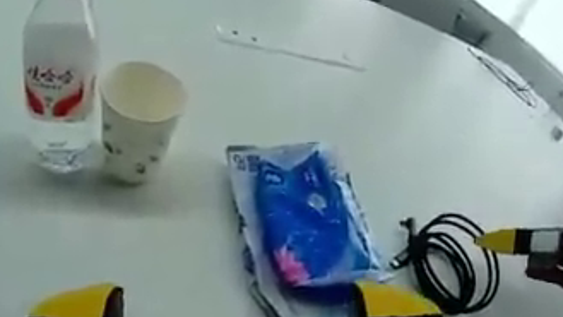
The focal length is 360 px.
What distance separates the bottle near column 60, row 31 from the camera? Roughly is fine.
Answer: About 20 cm
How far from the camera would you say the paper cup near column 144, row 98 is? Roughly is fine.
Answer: About 28 cm
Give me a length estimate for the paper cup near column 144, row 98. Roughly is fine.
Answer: About 10 cm
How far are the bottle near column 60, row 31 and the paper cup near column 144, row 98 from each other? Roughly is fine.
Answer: About 9 cm
